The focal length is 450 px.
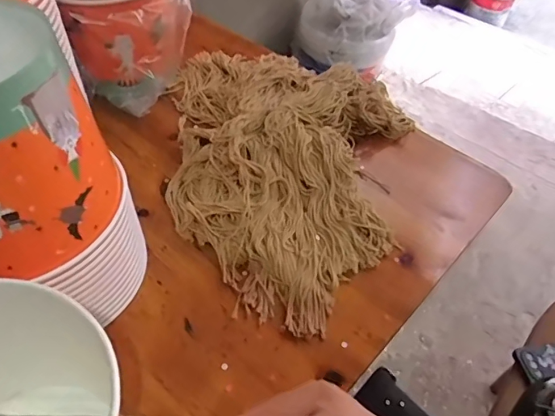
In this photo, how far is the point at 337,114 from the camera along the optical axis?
1.797 ft

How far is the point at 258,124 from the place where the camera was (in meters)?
0.527

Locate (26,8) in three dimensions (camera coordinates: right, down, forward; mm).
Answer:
(-163, -130, 295)

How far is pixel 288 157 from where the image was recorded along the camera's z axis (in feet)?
1.577

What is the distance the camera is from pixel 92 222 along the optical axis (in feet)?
1.073

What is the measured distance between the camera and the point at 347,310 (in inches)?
16.26

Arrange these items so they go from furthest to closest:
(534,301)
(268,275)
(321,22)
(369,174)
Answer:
(321,22) > (534,301) > (369,174) > (268,275)

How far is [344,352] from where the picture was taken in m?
0.388

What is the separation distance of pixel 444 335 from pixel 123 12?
1.026 meters

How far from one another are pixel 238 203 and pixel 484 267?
1.044m

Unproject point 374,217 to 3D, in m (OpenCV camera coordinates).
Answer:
(0.096, 0.010, 0.453)

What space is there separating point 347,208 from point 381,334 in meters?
0.125

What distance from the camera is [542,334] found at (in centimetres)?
72.0

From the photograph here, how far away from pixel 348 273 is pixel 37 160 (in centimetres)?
28.2

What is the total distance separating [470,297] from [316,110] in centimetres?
91.8

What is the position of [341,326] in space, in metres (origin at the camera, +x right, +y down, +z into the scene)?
(0.057, 0.105, 0.403)

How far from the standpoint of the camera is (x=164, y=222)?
46.8 cm

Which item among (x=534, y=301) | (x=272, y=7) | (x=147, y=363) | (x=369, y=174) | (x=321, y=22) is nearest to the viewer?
(x=147, y=363)

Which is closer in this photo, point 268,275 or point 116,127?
point 268,275

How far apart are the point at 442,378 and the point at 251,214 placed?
0.856 meters

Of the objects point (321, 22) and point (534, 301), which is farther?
point (321, 22)

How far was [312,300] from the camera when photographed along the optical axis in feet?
1.339

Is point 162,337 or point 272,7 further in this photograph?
point 272,7
